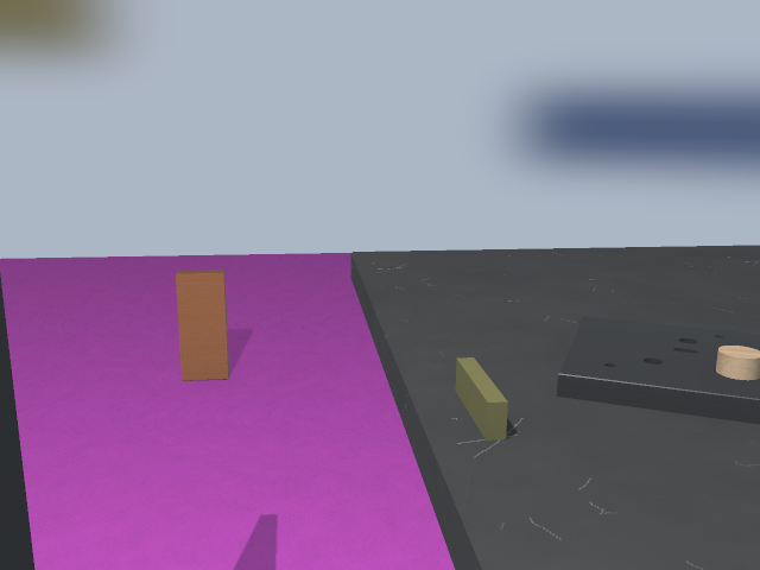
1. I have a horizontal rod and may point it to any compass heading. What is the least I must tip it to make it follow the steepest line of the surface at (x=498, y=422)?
Around 90°.
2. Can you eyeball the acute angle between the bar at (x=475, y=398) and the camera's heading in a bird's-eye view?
Around 8°.
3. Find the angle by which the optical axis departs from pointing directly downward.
Around 76°.
